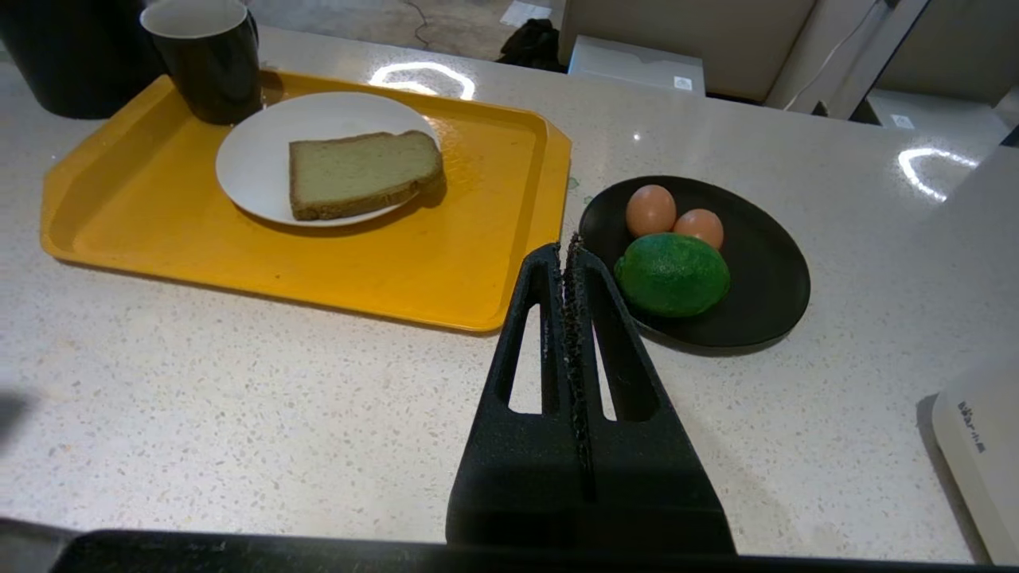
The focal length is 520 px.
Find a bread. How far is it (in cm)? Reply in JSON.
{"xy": [359, 173], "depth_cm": 46.1}
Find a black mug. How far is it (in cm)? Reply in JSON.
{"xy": [203, 30], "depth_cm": 49.4}
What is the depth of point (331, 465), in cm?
32.8
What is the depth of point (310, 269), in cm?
42.2
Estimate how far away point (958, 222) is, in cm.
53.4
